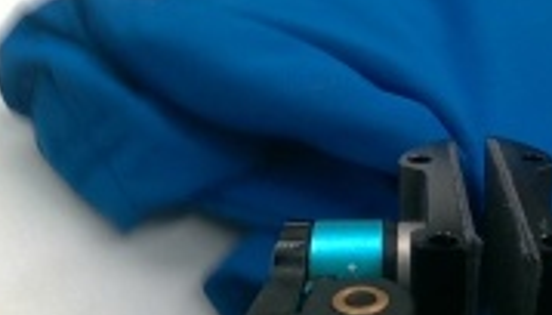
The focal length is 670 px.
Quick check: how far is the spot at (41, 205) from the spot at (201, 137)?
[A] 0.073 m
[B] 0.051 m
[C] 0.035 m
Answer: [C] 0.035 m
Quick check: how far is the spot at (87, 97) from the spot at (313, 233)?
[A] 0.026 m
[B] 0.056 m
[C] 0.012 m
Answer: [B] 0.056 m
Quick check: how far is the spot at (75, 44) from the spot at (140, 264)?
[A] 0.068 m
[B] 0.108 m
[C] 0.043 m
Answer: [C] 0.043 m
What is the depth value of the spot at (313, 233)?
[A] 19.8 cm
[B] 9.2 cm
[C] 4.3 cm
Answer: [B] 9.2 cm
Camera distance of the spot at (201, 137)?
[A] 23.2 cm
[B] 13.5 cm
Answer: [B] 13.5 cm
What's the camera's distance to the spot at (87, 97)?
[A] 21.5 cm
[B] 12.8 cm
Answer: [B] 12.8 cm
